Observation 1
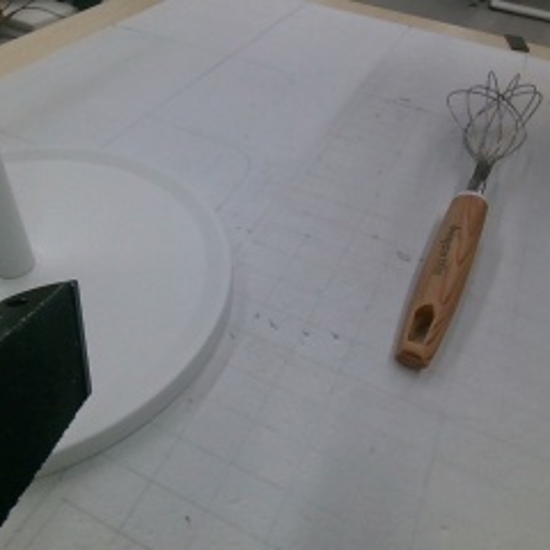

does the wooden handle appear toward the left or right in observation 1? right
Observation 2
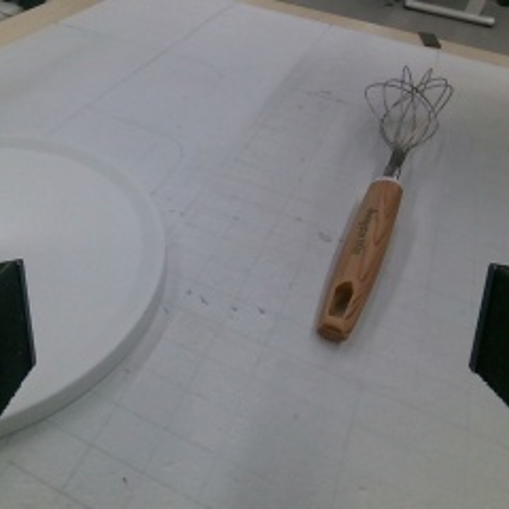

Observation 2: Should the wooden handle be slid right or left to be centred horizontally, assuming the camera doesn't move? left
